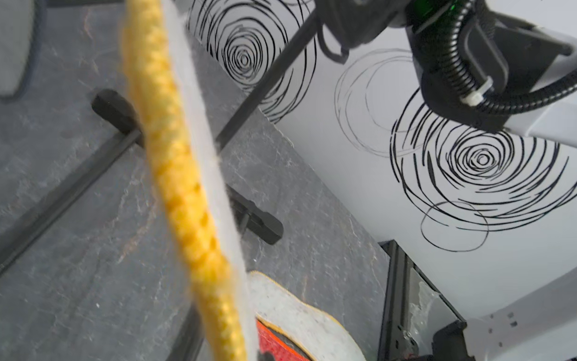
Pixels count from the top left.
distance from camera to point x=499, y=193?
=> 26 in
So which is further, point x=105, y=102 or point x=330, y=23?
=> Point x=105, y=102
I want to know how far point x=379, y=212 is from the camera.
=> 29 in
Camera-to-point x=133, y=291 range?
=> 12 in
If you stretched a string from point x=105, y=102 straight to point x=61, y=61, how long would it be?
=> 3 in
